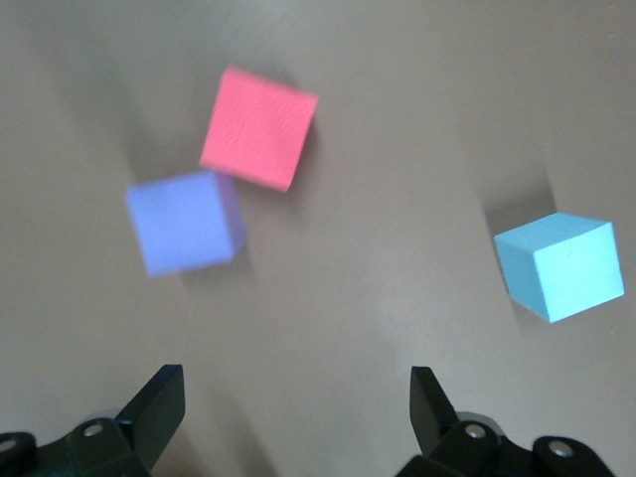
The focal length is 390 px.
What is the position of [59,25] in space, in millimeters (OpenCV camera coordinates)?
(-194, -161, 283)

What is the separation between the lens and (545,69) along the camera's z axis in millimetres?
309

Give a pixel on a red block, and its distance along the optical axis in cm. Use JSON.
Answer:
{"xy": [259, 127], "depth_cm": 24.8}

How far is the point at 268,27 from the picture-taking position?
11.48 inches

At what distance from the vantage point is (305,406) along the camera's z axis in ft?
1.19

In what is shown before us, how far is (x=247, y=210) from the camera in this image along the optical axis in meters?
0.32

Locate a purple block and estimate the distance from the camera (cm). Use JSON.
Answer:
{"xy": [183, 221], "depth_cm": 26.0}

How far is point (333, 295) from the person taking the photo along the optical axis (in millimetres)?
341

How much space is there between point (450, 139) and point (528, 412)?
0.28 meters

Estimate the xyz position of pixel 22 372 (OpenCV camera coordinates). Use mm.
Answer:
(-267, 115, 341)

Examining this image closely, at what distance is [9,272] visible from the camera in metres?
0.32

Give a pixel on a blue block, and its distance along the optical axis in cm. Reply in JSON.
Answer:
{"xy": [561, 266], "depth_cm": 28.2}

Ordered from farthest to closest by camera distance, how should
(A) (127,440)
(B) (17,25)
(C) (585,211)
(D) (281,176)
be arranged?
(C) (585,211)
(B) (17,25)
(D) (281,176)
(A) (127,440)

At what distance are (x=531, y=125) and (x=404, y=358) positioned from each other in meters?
0.23

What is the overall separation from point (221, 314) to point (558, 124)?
1.083ft

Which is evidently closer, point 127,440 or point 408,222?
point 127,440

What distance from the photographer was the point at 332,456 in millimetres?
378

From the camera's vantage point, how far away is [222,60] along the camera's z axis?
0.966 feet

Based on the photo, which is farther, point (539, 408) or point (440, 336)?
point (539, 408)

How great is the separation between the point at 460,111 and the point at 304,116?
142mm
